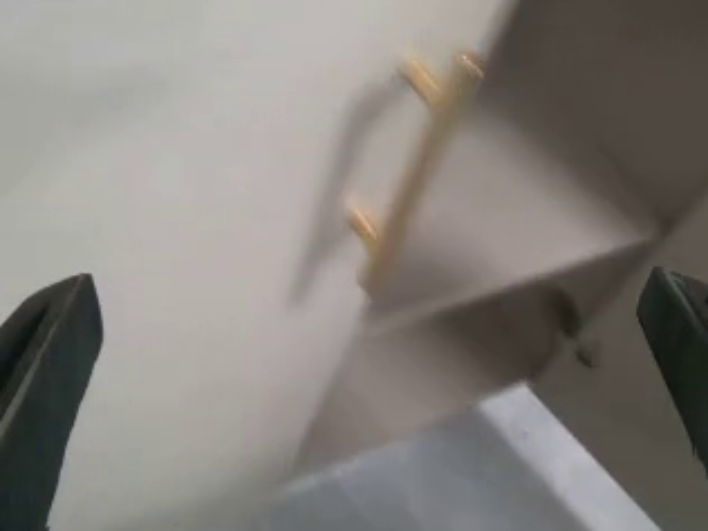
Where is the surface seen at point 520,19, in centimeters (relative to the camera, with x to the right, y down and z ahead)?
(17.6, -26.1, 80.8)

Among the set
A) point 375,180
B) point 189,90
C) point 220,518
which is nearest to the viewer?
point 189,90

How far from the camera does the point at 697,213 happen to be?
673 mm

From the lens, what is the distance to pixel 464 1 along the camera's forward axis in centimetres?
27.6

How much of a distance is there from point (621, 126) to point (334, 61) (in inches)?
21.38

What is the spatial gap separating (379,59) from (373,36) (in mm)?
14

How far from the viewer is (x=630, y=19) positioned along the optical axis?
0.698 metres

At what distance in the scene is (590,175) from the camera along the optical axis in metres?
0.735

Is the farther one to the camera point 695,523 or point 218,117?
point 695,523

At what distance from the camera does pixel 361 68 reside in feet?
0.901

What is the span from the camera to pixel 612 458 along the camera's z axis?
0.836 meters

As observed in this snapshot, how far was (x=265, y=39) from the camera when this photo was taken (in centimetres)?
23.3

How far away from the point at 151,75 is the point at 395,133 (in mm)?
136

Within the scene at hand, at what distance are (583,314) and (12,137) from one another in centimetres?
70.8

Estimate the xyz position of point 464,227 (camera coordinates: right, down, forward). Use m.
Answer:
(0.094, -0.031, 0.638)

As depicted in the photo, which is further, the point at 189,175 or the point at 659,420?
the point at 659,420

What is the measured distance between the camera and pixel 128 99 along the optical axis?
21.6 centimetres
